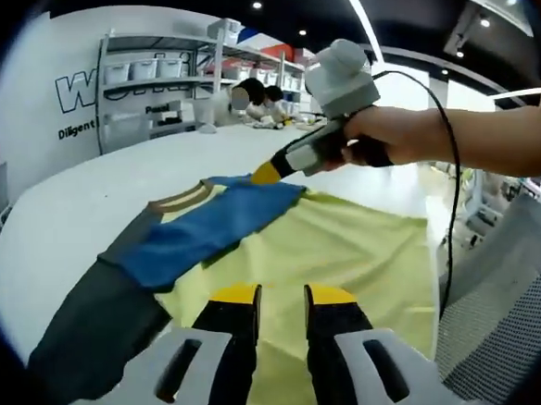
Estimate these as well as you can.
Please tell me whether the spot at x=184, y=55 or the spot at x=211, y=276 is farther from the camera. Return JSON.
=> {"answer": "spot at x=184, y=55"}
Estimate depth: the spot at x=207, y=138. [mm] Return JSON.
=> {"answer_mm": 865}
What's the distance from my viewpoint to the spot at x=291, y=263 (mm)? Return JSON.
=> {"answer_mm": 211}
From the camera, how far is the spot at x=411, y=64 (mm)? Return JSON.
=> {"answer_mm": 3176}
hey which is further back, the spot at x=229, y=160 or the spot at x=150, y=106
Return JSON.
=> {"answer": "spot at x=150, y=106"}
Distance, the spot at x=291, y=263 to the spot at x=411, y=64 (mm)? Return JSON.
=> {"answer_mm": 6012}
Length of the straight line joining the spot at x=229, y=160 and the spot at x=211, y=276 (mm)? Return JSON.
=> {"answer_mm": 414}
